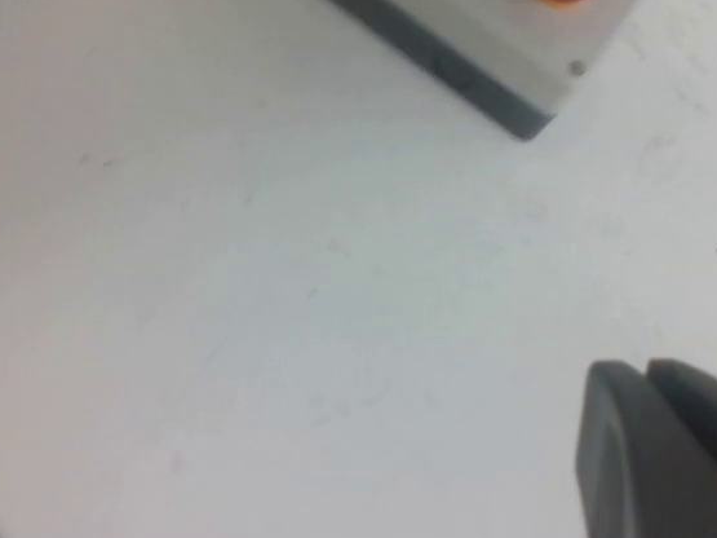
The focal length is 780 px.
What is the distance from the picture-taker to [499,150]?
0.396 meters

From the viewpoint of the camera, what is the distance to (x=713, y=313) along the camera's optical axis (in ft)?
1.272

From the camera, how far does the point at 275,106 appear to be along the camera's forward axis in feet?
1.279

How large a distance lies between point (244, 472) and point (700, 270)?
24.1 cm

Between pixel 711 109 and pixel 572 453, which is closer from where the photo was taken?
pixel 572 453

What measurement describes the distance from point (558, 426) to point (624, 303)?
6.9 cm

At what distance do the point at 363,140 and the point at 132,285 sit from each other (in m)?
0.133

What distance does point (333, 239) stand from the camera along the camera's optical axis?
379 millimetres

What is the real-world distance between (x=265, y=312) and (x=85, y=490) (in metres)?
0.111

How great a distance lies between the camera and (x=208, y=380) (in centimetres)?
35.9

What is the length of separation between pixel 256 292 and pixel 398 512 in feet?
0.394

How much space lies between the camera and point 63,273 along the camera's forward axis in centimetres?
36.4

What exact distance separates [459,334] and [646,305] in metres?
0.093

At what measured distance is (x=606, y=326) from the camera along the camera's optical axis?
0.382 meters

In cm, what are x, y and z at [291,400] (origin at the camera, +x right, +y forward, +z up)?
(-3.1, 36.1, -6.1)

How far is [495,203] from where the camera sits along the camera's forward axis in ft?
1.280

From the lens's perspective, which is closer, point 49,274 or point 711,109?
point 49,274

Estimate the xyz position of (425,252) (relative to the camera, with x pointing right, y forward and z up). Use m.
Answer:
(0.033, 0.381, 0.008)

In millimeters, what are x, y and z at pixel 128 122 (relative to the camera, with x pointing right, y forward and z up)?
(-112, 381, 72)

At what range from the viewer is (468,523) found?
355mm
